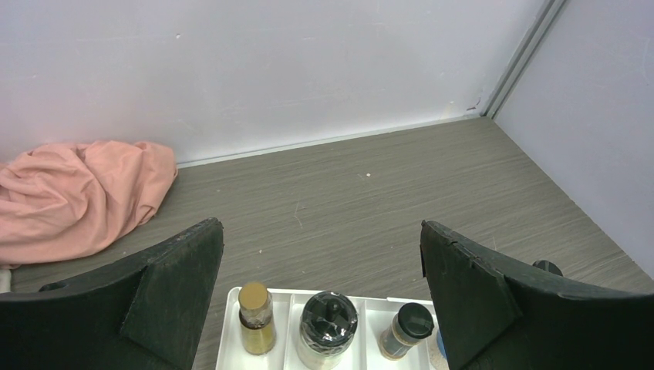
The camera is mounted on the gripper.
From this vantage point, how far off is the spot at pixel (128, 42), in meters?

It's about 0.457 meters away.

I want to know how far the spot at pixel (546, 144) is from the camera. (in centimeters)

I'd say 74.5 centimeters.

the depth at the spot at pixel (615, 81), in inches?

The spot at pixel (615, 81) sits about 23.5 inches away.

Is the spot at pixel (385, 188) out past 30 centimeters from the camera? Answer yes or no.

Yes

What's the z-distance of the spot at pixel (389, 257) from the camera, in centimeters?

Its depth is about 54.8 centimeters.

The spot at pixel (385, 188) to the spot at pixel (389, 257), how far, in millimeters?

approx 149 millimeters

